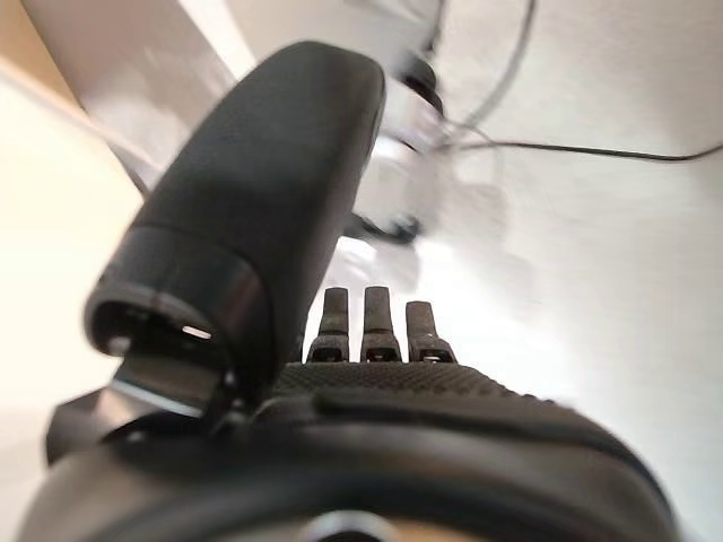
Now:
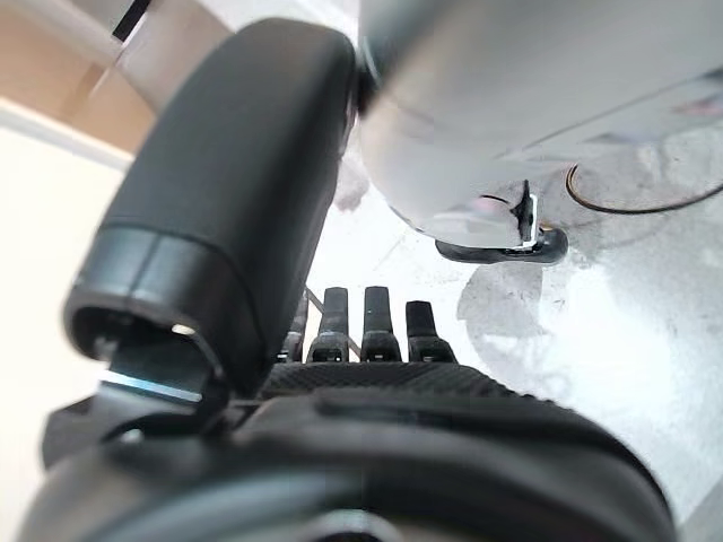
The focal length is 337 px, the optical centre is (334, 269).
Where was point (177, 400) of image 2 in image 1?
moved
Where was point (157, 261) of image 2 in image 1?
moved
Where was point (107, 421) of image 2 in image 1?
moved
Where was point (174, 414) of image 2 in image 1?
on the gripper
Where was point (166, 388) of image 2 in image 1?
moved
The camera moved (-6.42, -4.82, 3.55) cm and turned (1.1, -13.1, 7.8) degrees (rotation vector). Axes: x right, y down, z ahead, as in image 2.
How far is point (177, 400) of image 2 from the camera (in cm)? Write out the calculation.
In image 1: it moved, so can't triangulate
Estimated depth ≈ 5.1 cm
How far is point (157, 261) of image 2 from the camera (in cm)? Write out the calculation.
In image 1: it moved, so can't triangulate
Estimated depth ≈ 4.7 cm
